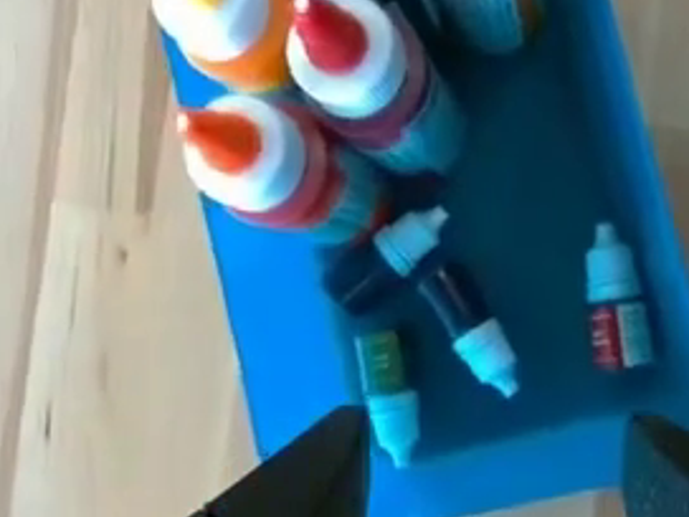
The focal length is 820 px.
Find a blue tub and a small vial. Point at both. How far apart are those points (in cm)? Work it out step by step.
Blue tub: pixel (518, 452), depth ≈ 27.4 cm
Small vial: pixel (619, 320), depth ≈ 26.1 cm
Gap in the image plane ≈ 5.4 cm
Depth gap = 27.4 − 26.1 = 1.3 cm
Total distance = √(gap in the image plane² + depth gap²) = √(5.4² + 1.3²) = 5.6 cm
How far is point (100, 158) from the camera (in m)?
0.316
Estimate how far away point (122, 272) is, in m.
0.314
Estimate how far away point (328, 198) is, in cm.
23.2
